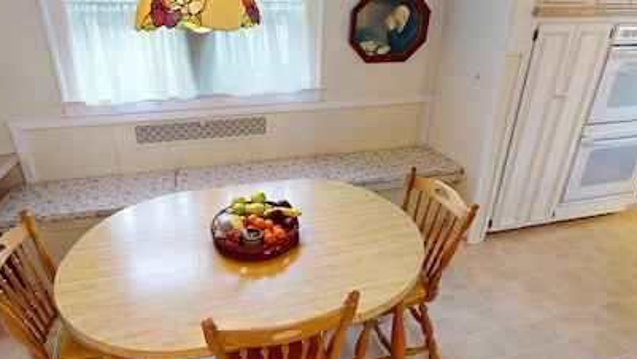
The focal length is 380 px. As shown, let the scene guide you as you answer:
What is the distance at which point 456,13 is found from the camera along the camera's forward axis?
2.65 m

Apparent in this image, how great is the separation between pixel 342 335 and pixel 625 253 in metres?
2.68

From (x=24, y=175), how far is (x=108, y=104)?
0.76 m

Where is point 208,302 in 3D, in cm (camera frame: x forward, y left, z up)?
(121, 36, -39)

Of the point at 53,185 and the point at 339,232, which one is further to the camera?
the point at 53,185

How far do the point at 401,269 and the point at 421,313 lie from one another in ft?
1.85

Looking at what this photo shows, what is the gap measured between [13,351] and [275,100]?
6.76 feet

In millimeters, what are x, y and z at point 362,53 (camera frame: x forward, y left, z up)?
(2674, -304, 911)

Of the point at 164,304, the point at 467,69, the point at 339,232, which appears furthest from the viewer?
the point at 467,69

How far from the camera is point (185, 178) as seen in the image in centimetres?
248

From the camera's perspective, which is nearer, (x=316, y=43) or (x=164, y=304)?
(x=164, y=304)

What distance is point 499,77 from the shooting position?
237cm

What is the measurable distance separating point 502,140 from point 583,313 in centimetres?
109

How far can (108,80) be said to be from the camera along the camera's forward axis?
222 centimetres

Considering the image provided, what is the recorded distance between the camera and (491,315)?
7.34 ft

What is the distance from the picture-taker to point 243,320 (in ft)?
3.82

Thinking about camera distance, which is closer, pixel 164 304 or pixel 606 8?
pixel 164 304

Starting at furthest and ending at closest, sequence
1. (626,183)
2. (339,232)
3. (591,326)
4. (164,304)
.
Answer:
(626,183)
(591,326)
(339,232)
(164,304)

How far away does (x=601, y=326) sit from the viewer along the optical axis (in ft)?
7.22

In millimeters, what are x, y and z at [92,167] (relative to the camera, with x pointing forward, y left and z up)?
(2440, 1549, 85)

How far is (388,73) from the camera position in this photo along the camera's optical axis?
284cm

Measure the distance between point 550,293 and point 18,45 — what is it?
3.48 m

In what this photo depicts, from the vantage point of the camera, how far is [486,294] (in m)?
2.38
